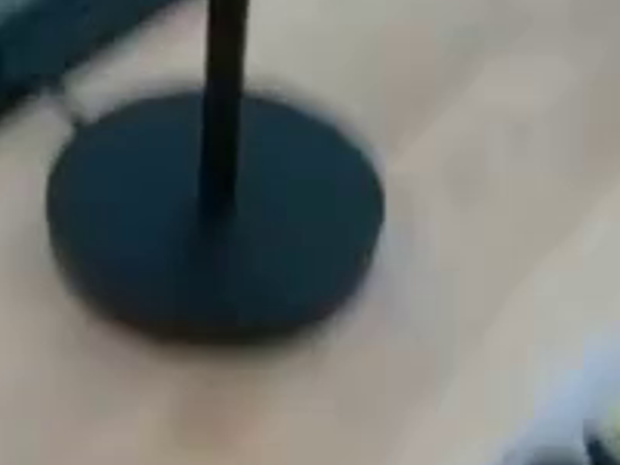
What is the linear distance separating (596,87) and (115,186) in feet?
0.898

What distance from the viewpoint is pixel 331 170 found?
0.464 m

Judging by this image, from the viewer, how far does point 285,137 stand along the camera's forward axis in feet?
1.559

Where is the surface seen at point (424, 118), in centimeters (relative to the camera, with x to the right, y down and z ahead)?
(5.6, -5.7, 53.9)

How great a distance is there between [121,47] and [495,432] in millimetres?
289

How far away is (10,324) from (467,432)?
0.196 metres

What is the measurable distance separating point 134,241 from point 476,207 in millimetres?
170

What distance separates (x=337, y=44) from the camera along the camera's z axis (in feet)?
1.884

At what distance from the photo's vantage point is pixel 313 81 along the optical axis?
55.1 centimetres

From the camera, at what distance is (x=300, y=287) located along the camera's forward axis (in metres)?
0.417

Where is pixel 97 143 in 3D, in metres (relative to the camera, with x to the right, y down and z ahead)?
(-0.099, -0.041, 0.459)

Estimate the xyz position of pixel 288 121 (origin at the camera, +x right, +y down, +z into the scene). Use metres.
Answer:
(-0.012, -0.051, 0.482)

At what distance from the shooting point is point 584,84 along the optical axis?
573 mm

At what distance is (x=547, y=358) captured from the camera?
441 millimetres

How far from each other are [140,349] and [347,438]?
0.094m

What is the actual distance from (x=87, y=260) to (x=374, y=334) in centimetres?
12.7

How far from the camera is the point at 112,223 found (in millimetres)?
428

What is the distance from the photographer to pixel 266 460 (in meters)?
0.389
